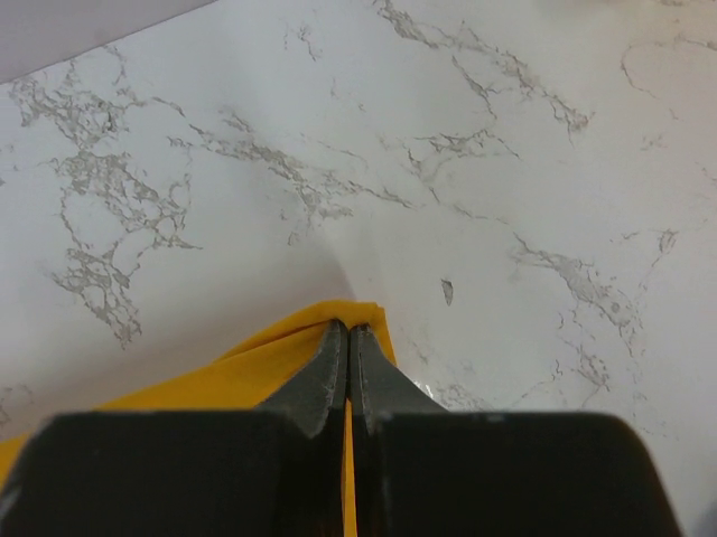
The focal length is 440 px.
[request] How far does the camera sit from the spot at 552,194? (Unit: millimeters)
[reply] 212 mm
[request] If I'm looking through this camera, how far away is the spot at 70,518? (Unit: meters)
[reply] 0.030 m
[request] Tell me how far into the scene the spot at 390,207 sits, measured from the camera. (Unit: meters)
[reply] 0.208 m
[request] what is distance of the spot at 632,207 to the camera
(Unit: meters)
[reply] 0.213 m
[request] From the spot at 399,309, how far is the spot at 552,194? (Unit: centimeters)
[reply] 9.4 cm
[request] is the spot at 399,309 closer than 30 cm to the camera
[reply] yep
